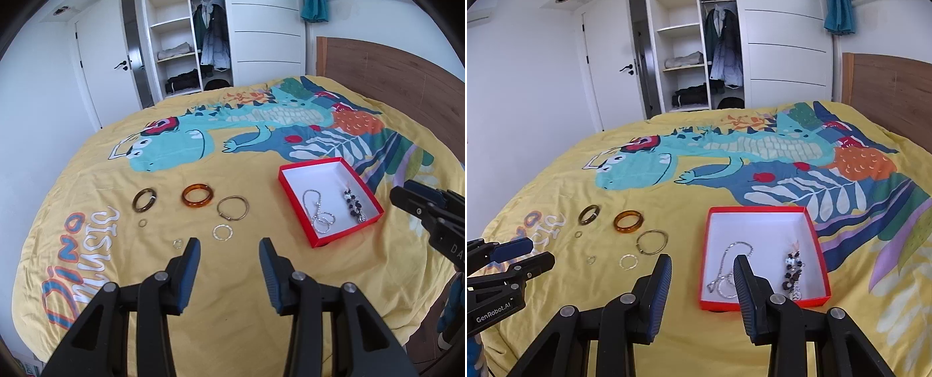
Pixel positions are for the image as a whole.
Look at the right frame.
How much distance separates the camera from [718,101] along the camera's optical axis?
1.834 meters

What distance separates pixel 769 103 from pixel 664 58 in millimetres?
958

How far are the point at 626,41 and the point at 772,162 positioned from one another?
1867 mm

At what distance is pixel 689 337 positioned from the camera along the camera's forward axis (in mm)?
240

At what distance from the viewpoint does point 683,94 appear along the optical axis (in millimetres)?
1671

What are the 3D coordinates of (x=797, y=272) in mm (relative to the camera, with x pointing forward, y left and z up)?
(293, -163, -138)

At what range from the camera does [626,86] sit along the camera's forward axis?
5.860 feet

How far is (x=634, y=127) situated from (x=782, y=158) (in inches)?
36.04

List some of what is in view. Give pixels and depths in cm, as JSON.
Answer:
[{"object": "wardrobe", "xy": [695, 47], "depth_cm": 168.4}]

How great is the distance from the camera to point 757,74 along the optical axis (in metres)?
1.341

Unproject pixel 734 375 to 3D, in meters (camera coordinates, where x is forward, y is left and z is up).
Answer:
(0.180, -0.045, -0.241)

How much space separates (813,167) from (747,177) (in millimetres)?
223

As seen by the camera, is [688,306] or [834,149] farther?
[834,149]

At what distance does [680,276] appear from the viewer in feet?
1.107

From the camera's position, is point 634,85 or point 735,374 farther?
point 634,85

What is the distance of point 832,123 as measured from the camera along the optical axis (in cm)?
74.1

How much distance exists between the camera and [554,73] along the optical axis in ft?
4.991

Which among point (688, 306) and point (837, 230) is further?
point (837, 230)
